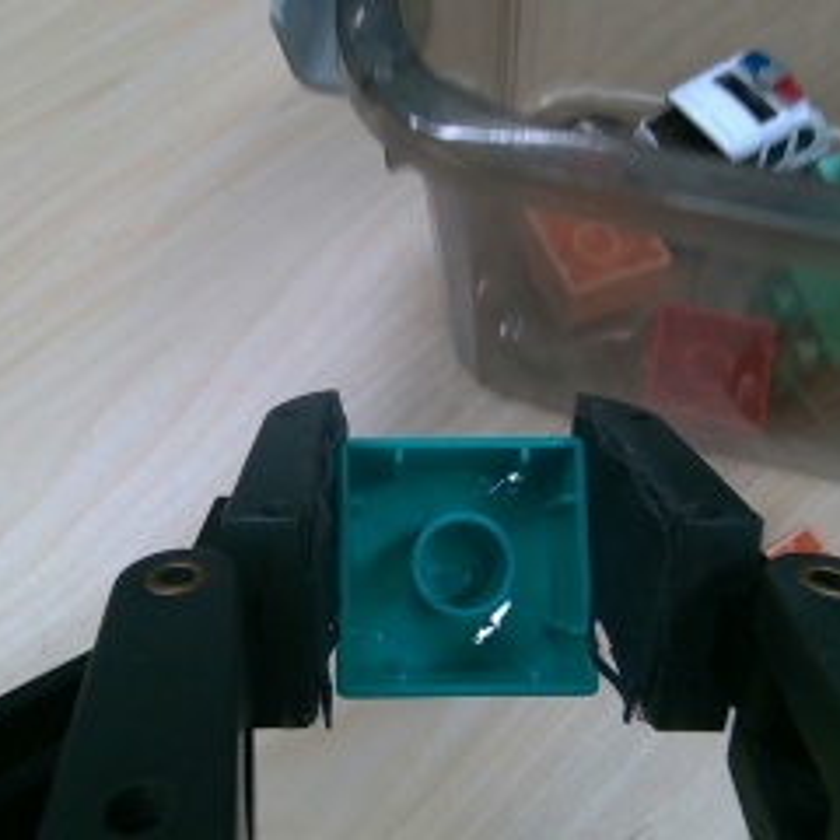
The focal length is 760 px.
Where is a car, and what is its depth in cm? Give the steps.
Pixel: (740, 113)
Endpoints: (671, 91), (825, 123)
Size in pixels = sqrt((825 - 671)^2 + (123 - 91)^2) = 157 px
Physical size: about 4.7 cm
Depth = focal length * physical size / size in pixels = 760 * 4.7 / 157 = 22.8 cm
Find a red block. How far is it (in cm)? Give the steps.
Pixel: (708, 365)
Endpoints: (647, 357), (769, 373)
Size in pixels = sqrt((769 - 647)^2 + (373 - 357)^2) = 123 px
Physical size: about 3.3 cm
Depth = focal length * physical size / size in pixels = 760 * 3.3 / 123 = 20.4 cm
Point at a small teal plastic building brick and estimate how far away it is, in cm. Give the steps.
Pixel: (467, 614)
Endpoints: (467, 439), (467, 694)
Size in pixels = 694 - 439 = 255 px
Physical size: about 3.0 cm
Depth = focal length * physical size / size in pixels = 760 * 3.0 / 255 = 8.9 cm
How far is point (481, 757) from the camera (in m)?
0.198
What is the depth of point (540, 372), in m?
0.214
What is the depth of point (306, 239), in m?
0.259
